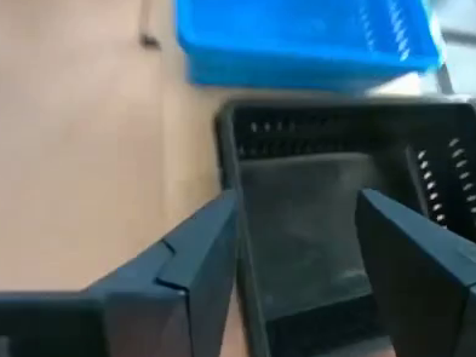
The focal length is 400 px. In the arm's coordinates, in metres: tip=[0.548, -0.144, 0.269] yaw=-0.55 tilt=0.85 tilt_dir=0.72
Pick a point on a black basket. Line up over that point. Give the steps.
Black basket: at (309, 219)
Where the gripper would land: (182, 292)
Gap right in the image ≈ 0.122 m
Gap up in the image ≈ 0.076 m
Image right, in the arm's axes = (cos(yaw), sin(yaw)) = (cos(-0.55), sin(-0.55)) = (0.853, -0.523)
Image up, in the arm's axes = (-sin(yaw), cos(yaw)) = (0.523, 0.853)
Move = gap right × image right + gap up × image up = 0.122 × (0.853, -0.523) + 0.076 × (0.523, 0.853) = (0.144, 0.001) m
Goal = tip + move = (0.548, -0.144) + (0.144, 0.001) = (0.692, -0.143) m
Distance to move = √(0.144² + 0.001²) = 0.144 m
Lined up before moving (within 0.02 m)? 0.144 ≥ 0.02, so no
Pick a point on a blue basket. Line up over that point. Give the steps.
Blue basket: at (297, 1)
Where the gripper would land: (182, 292)
Gap right in the image ≈ 0.108 m
Gap up in the image ≈ 0.356 m
Image right, in the arm's axes = (cos(yaw), sin(yaw)) = (cos(-0.55), sin(-0.55)) = (0.853, -0.523)
Image up, in the arm's axes = (-sin(yaw), cos(yaw)) = (0.523, 0.853)
Move = gap right × image right + gap up × image up = 0.108 × (0.853, -0.523) + 0.356 × (0.523, 0.853) = (0.278, 0.247) m
Goal = tip + move = (0.548, -0.144) + (0.278, 0.247) = (0.826, 0.103) m
Distance to move = √(0.278² + 0.247²) = 0.372 m
Lined up before moving (within 0.02 m)? 0.372 ≥ 0.02, so no
